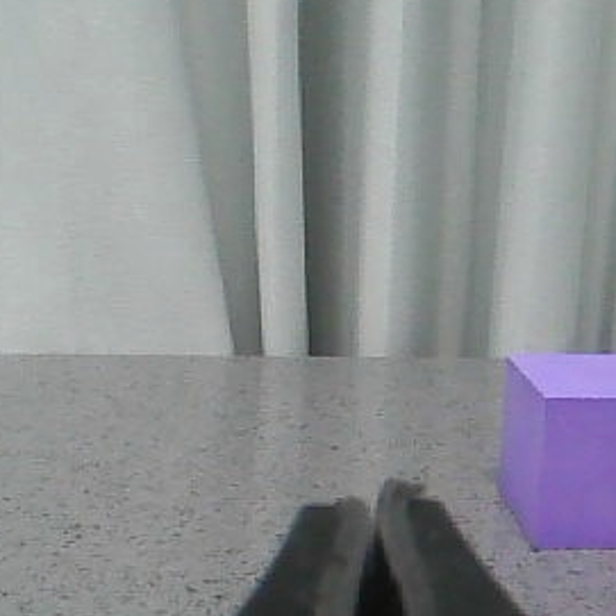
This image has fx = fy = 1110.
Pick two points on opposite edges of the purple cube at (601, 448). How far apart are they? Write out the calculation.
Physical span ≈ 7.9 cm
Endpoints: (599, 546), (604, 355)
Span in the image = √((604 - 599)² + (546 - 355)²) = 191 px
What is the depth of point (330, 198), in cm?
67.8
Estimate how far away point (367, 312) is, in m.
0.688
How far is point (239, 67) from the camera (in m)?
0.651
